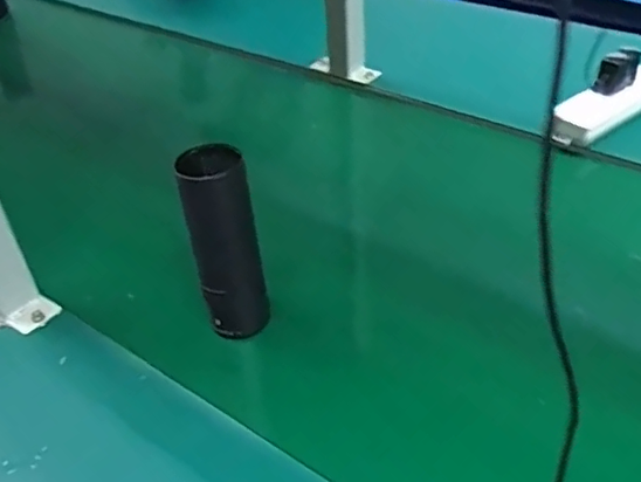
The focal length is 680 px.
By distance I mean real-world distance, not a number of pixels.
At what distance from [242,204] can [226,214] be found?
0.59 inches

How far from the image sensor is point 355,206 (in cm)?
99.8

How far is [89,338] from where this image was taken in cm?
54.6

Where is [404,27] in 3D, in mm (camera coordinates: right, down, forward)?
(115, -294, 933)

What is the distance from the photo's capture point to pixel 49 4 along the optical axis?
930 mm

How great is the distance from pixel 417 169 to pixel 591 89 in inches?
9.73

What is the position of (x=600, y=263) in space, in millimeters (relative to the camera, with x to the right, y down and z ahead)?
(247, 20, 597)

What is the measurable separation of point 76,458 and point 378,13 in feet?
2.22

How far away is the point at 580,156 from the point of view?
0.81 meters

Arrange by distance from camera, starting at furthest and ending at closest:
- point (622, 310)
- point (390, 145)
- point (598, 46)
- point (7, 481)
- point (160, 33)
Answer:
point (160, 33), point (390, 145), point (598, 46), point (622, 310), point (7, 481)

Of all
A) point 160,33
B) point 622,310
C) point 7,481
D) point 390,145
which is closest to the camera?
point 7,481

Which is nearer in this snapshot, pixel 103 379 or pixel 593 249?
pixel 103 379

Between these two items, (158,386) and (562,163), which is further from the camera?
(562,163)

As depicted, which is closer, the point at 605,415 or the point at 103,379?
the point at 103,379

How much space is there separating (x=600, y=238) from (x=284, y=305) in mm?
476

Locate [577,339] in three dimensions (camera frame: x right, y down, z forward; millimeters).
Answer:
(214, 83, 565)

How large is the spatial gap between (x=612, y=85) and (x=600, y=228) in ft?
0.85

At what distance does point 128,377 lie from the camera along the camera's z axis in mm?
513

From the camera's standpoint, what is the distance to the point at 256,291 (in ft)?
1.90

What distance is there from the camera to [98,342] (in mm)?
542

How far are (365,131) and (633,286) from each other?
439mm

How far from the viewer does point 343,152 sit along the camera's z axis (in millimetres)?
960

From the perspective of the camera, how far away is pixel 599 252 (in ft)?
1.99
